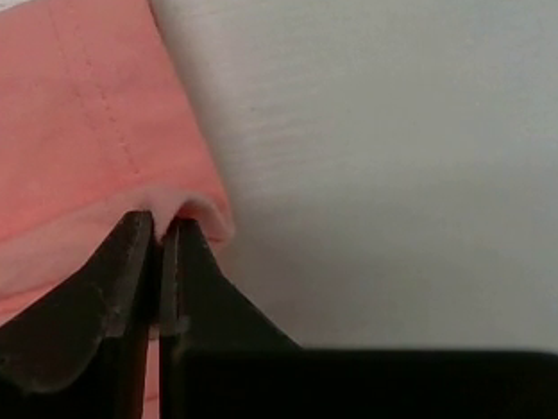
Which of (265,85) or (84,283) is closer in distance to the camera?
(84,283)

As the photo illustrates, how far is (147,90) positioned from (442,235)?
91 millimetres

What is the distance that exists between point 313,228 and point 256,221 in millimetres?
16

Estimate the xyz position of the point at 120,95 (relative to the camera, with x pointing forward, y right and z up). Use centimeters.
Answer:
(18.3, -4.2, 3.0)

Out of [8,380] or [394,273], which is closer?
[8,380]

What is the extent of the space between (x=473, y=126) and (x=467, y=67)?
0.016 m

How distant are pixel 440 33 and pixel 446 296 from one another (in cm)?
7.3

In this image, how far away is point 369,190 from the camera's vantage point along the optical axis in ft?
0.657

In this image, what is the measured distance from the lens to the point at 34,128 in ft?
0.600

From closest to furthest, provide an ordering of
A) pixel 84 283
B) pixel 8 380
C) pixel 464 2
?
pixel 8 380, pixel 84 283, pixel 464 2

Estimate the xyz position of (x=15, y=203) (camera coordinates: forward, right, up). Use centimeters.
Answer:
(18.5, -7.2, 0.2)

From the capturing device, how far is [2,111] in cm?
18.2

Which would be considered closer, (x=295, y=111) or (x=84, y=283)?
(x=84, y=283)

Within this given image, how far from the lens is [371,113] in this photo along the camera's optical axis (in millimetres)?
196

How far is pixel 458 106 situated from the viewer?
0.647 ft

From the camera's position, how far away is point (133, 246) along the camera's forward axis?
12.2cm

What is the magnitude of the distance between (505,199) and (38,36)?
13.6 centimetres

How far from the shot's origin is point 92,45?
18.2 cm

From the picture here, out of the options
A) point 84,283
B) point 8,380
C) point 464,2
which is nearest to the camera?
point 8,380

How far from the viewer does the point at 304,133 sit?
0.196 meters

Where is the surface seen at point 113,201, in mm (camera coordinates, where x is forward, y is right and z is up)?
(186, -45, 2)

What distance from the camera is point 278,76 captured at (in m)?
0.193
